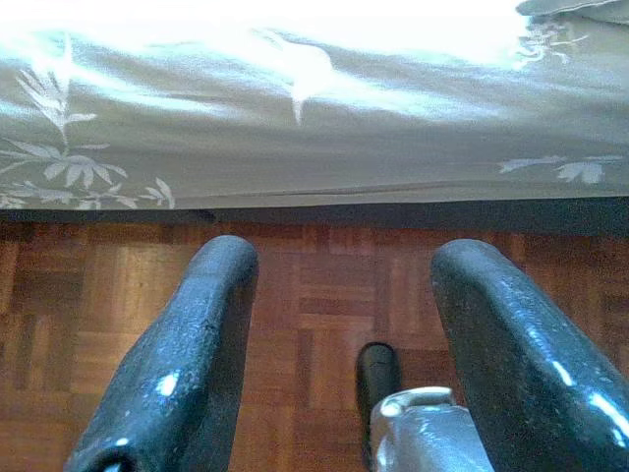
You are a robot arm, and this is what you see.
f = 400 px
What's the spatial distance between the spot at pixel (108, 324) and the spot at pixel (532, 147)? Report lengths in centimeters. 68.9
Say the depth of the spot at pixel (88, 50). Report lengths in centimeters. 29.1
Depth reading at the spot at pixel (296, 260)? Report lengths in centimeters. 68.5
What's the range from the camera to the spot at pixel (315, 122)? Report lengths in centimeters. 30.5
